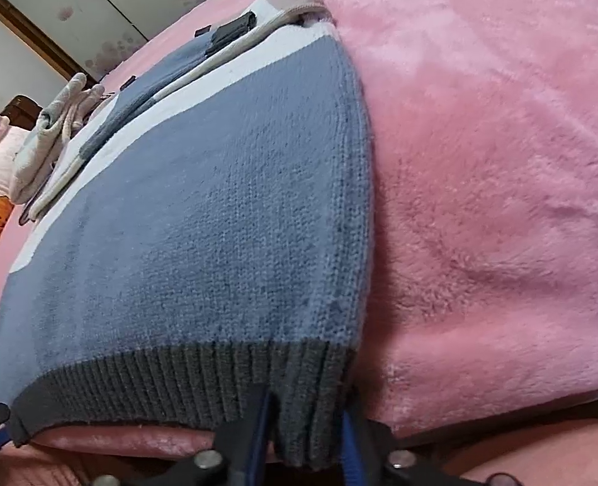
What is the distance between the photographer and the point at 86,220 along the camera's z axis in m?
0.206

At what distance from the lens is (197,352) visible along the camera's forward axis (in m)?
0.125

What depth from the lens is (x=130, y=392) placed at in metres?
0.140

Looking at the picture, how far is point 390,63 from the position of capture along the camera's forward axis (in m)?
0.148

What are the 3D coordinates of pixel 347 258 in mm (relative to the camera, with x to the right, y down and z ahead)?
(15, 5, 103)

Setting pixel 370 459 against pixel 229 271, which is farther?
pixel 229 271

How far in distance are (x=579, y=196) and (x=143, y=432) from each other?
0.724 ft

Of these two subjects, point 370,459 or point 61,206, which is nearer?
point 370,459

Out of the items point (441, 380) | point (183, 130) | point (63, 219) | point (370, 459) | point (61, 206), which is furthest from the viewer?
point (61, 206)

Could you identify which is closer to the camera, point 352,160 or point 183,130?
point 352,160

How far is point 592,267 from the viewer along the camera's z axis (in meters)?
0.079

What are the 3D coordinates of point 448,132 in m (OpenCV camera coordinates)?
(0.053, -0.042, 0.112)

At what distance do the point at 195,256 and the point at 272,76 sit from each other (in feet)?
0.382

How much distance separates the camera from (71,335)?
164mm

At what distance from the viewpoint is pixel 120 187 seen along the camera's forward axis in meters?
0.201

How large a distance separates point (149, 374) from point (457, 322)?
0.425ft

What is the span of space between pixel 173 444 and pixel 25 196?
66.8cm

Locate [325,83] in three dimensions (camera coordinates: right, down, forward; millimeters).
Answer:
(12, -77, 150)

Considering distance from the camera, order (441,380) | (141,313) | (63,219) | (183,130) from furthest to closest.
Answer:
1. (63,219)
2. (183,130)
3. (141,313)
4. (441,380)

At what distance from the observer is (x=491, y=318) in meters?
0.093

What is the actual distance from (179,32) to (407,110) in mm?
955

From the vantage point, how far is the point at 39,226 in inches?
13.22

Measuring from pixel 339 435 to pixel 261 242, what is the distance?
72 mm
